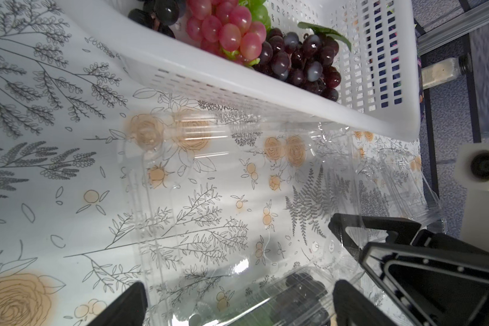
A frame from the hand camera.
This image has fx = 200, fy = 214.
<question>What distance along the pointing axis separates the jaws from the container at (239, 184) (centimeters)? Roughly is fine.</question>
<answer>About 13 cm.</answer>
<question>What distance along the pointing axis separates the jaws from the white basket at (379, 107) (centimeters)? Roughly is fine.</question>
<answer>About 21 cm.</answer>
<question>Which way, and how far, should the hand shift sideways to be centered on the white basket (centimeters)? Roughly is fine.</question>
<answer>Right 19 cm.</answer>
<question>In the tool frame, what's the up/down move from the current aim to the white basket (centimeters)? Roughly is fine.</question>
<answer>Up 4 cm.</answer>
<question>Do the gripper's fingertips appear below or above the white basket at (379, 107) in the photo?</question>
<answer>Below.</answer>
